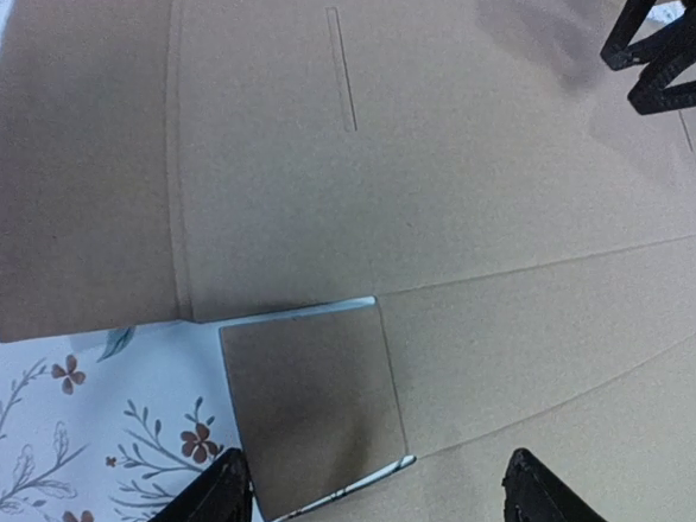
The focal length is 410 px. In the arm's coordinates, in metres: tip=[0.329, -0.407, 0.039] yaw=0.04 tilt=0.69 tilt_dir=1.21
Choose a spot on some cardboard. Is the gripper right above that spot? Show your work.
Cardboard: pixel (310, 377)
Where the gripper would land: (346, 443)
Offset right in the picture: about -0.012 m
Offset up in the picture: about 0.023 m
Picture right, in the arm's axes = (cos(yaw), sin(yaw)) = (cos(0.04), sin(0.04)) = (0.999, 0.040)
Picture up, in the arm's axes = (-sin(yaw), cos(yaw)) = (-0.040, 0.999)
Move = offset right * picture right + offset up * picture up = -0.012 * (0.999, 0.040) + 0.023 * (-0.040, 0.999) = (-0.013, 0.022) m
Target = tip + move = (0.329, -0.407) + (-0.013, 0.022) = (0.316, -0.385) m
Distance to move = sqrt((-0.013)^2 + 0.022^2) = 0.026 m
Lined up (within 0.02 m)? 0.026 >= 0.02, so no
